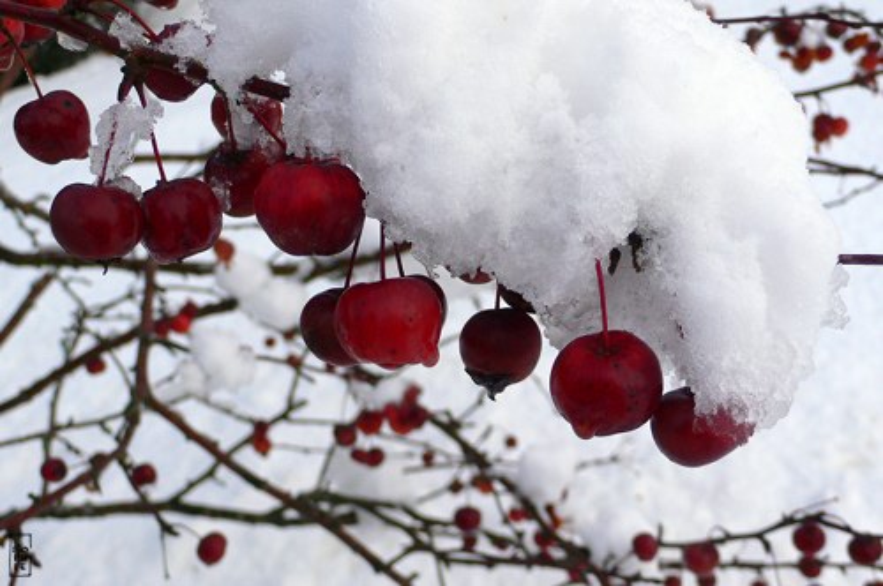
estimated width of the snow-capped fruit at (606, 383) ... 1.9 centimeters.
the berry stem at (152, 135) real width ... 0.1 centimeters.
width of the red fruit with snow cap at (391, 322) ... 1.9 centimeters.
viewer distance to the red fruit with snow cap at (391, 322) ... 22.3 centimeters.
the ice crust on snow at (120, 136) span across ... 0.9 centimeters.
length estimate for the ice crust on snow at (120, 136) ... 1.9 centimeters.
